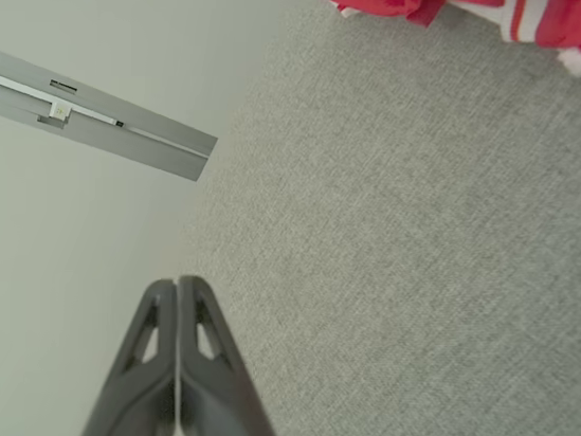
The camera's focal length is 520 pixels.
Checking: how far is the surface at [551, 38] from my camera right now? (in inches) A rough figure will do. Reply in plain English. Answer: The estimated depth of the surface at [551, 38] from the camera is 7 in.
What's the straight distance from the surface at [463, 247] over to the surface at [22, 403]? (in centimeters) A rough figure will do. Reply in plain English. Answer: The estimated distance from the surface at [22, 403] to the surface at [463, 247] is 99 cm.
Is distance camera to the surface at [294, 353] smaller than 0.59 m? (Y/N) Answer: Y
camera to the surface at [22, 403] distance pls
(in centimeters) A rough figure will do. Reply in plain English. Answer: Along the camera's viewing axis, the surface at [22, 403] is 92 cm out.
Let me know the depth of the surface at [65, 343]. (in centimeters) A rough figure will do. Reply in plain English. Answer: The distance between the lens and the surface at [65, 343] is 87 cm.
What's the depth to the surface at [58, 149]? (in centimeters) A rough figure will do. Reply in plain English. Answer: The distance from the camera to the surface at [58, 149] is 69 cm.
